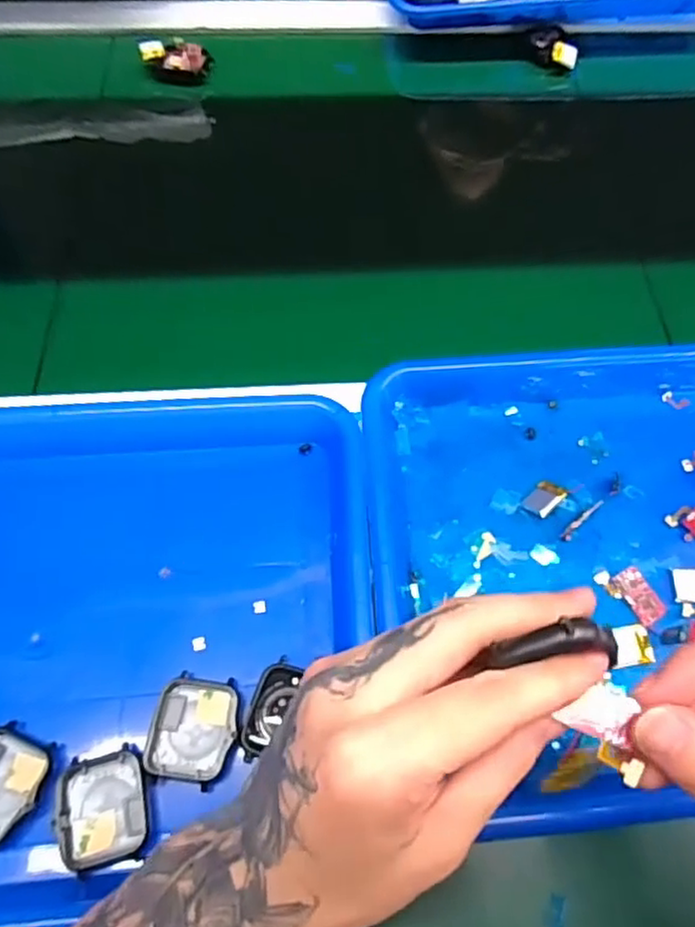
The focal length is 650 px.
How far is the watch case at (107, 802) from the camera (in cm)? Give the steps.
Edge pixels: (102, 755), (101, 869)
Actual span ≈ 5.1 cm
Apparent span = √((102 − 101)² + (869 − 755)²) = 114 px
Depth = focal length × actual span ÷ apparent span = 650 × 5.1 ÷ 114 = 29.1 cm
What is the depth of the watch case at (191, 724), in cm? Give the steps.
Edge pixels: (201, 679), (184, 782)
Actual span ≈ 4.9 cm
Apparent span = √((201 − 184)² + (782 − 679)²) = 104 px
Depth = focal length × actual span ÷ apparent span = 650 × 4.9 ÷ 104 = 30.6 cm
